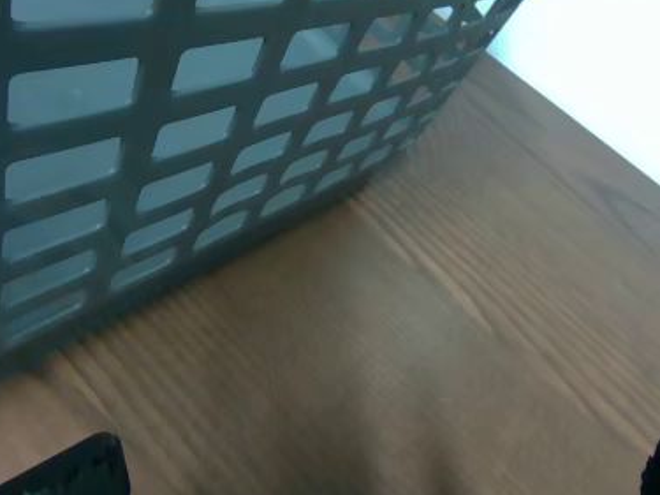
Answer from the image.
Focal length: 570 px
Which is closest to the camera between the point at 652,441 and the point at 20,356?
The point at 20,356.
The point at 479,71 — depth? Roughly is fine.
Around 56cm.
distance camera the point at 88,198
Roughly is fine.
Around 15cm.
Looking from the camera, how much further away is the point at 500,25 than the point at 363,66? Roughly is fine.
Around 8cm.
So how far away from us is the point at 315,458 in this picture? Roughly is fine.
Around 24cm.
